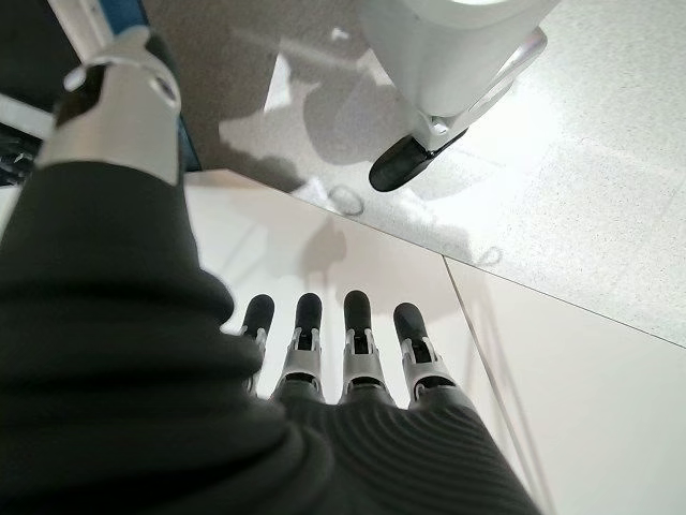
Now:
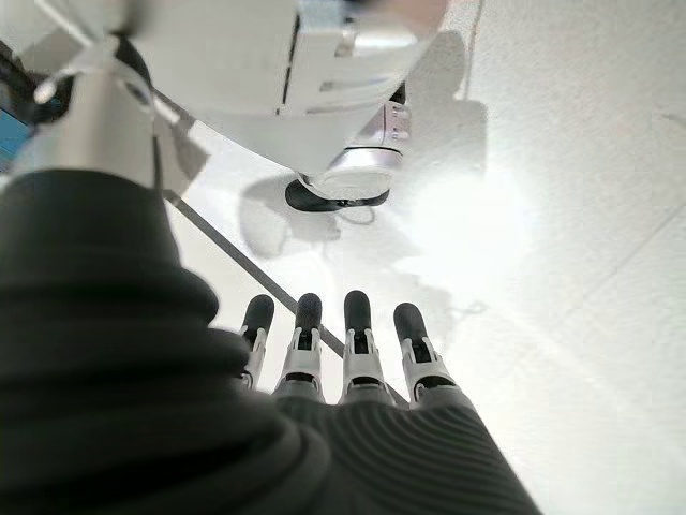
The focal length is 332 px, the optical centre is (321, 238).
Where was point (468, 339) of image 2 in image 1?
[603, 208]
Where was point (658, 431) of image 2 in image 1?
out of view
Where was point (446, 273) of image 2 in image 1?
[558, 146]
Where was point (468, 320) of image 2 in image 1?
[597, 188]
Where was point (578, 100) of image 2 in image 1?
out of view
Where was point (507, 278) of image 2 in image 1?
[629, 127]
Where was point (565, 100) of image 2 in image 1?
out of view
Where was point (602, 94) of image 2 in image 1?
out of view
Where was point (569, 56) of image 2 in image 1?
out of view
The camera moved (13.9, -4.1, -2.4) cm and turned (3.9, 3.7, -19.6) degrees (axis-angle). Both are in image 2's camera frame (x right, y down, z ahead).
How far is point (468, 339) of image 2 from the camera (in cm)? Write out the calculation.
Same point in image 1: (603, 208)
Lens distortion: too large to triangulate
Depth ≈ 60.4 cm
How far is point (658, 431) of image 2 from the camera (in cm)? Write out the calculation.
Same point in image 1: out of view, so can't triangulate
Depth ≈ 57.9 cm
